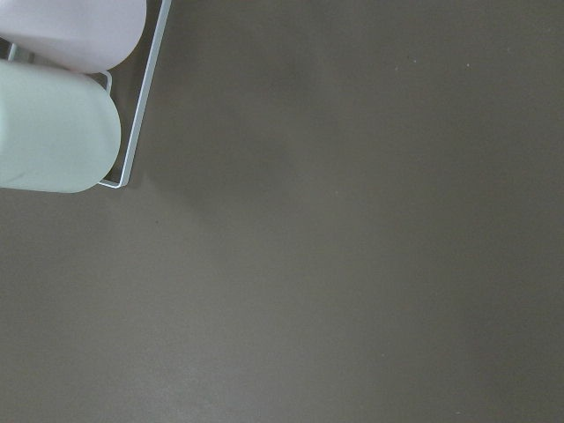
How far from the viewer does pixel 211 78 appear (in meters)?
0.329

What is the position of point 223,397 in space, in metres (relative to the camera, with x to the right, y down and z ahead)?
(-0.054, 0.169, 0.377)

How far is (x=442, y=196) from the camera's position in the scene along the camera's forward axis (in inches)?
13.39

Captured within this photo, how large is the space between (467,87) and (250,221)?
20.5 centimetres

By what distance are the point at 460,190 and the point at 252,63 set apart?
199 millimetres

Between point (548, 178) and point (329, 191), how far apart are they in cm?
18.0

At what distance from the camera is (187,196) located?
34.6 cm

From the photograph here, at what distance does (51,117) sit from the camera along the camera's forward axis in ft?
0.663

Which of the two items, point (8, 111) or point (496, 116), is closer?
point (8, 111)

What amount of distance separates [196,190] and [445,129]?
209 mm

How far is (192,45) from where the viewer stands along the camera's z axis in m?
0.325

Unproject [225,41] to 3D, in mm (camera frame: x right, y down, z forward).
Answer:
(-45, -136, 324)

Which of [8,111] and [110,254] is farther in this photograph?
[110,254]

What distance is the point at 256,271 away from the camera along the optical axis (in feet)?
1.167

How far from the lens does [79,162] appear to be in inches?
8.99

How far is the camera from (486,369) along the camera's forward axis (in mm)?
367

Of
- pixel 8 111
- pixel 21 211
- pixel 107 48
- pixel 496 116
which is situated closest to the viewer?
pixel 8 111

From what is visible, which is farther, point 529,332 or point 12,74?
point 529,332

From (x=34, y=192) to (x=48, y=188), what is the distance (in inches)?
5.66

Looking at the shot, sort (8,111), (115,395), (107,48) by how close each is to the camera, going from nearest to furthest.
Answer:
(8,111)
(107,48)
(115,395)

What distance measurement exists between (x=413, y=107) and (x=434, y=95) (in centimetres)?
1.8

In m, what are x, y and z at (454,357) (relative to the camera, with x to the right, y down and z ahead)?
(0.153, 0.128, 0.365)

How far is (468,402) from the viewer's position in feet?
1.222
